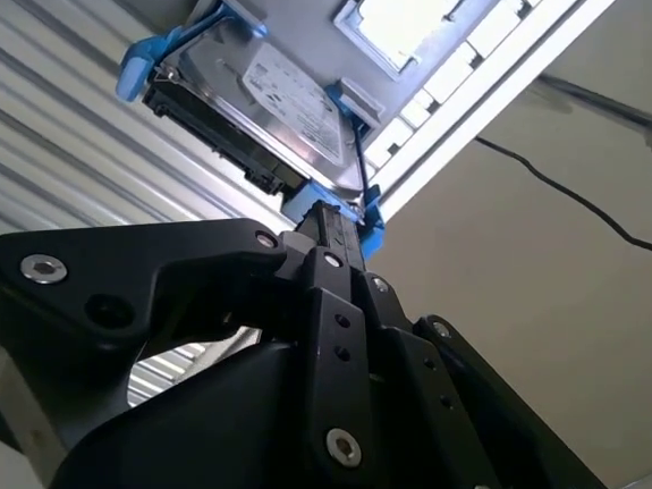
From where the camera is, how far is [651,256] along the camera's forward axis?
1.49 m

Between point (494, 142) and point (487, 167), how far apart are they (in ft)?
0.24

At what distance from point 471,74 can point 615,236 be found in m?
1.39

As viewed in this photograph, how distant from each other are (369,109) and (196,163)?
0.14m

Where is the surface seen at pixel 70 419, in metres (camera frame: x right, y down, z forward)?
(-0.038, 0.026, 0.065)

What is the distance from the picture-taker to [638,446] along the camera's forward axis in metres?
2.07

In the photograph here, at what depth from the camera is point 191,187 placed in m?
0.36

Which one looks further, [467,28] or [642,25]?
[642,25]

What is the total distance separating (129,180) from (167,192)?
0.03 m

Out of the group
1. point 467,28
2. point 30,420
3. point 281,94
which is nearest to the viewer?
point 30,420

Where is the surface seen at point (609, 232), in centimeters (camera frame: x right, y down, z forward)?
(88.7, -3.9, 142.2)

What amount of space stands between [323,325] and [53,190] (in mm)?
345

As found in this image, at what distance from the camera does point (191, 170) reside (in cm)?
34.9

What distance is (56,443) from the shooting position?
0.06 metres

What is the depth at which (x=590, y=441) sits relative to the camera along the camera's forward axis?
2.07 metres

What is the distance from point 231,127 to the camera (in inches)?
6.59

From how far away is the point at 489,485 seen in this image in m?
0.07

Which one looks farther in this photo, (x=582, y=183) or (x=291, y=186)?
(x=582, y=183)

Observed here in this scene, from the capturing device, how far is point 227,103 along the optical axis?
0.17m

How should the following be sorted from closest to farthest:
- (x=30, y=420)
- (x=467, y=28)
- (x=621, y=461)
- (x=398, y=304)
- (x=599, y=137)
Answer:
(x=30, y=420), (x=398, y=304), (x=467, y=28), (x=599, y=137), (x=621, y=461)

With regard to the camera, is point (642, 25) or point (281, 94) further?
point (642, 25)

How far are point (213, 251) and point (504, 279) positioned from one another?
1550mm

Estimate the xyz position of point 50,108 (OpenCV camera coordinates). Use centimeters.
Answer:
(-20.0, -9.9, 31.7)
